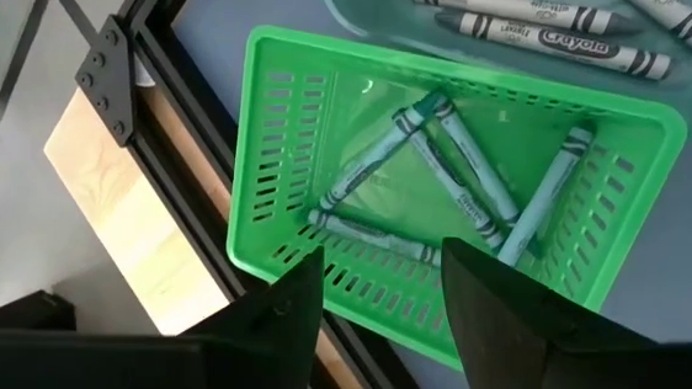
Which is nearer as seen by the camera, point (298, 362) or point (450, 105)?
point (298, 362)

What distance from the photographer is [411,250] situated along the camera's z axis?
21.0 centimetres

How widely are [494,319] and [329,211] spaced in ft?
0.517

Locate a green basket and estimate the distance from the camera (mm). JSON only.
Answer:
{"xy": [307, 123], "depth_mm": 204}

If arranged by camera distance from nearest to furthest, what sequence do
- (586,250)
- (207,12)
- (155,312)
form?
(586,250), (207,12), (155,312)

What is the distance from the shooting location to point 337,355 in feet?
0.830

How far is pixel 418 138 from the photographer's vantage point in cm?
19.3

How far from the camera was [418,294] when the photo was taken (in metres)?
0.190

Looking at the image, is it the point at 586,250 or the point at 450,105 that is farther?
the point at 450,105

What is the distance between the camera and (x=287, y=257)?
0.204 m

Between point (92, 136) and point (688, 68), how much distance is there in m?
0.366

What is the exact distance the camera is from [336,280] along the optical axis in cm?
19.4

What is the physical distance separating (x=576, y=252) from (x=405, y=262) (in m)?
0.081

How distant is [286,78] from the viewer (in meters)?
0.180

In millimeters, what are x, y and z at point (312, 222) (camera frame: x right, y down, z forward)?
(-20, 16, 228)

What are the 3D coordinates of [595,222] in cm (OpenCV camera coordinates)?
(8.9, 1.0, 14.4)

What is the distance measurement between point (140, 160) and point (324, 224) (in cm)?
14.0

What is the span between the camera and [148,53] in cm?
24.2
